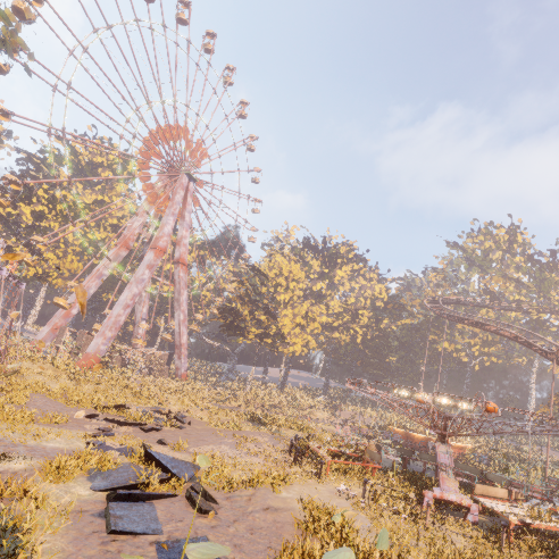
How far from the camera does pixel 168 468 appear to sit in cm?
1051

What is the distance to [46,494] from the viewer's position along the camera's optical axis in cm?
762

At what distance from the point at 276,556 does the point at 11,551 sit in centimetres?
441

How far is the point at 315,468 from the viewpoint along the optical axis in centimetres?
1289

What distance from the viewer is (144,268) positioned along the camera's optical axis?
43.2 metres

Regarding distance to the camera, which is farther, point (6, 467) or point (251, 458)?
point (251, 458)

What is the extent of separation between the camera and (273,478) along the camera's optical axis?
37.4 ft

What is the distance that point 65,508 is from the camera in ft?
23.8

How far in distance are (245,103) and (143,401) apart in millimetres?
55162

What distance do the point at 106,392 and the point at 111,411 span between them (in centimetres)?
713

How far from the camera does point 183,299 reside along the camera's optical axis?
48.9 m

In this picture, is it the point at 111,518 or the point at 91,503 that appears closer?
the point at 111,518

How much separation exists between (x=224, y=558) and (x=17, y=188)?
3833cm

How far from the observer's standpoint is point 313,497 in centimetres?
1052

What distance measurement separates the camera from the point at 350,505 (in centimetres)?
1047

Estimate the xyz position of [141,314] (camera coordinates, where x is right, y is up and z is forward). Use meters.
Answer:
(-18.08, -4.85, 49.18)

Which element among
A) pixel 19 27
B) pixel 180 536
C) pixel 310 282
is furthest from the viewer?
pixel 310 282

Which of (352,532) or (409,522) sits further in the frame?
(409,522)

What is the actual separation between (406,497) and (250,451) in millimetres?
6429

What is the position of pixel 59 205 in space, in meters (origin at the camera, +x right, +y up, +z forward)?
(-25.11, 8.27, 44.53)

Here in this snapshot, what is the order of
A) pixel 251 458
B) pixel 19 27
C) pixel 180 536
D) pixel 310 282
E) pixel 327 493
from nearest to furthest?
pixel 180 536, pixel 327 493, pixel 251 458, pixel 19 27, pixel 310 282

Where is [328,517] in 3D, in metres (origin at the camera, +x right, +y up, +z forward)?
(1.24, -5.95, 8.53)

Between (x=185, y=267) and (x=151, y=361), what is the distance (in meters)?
13.0
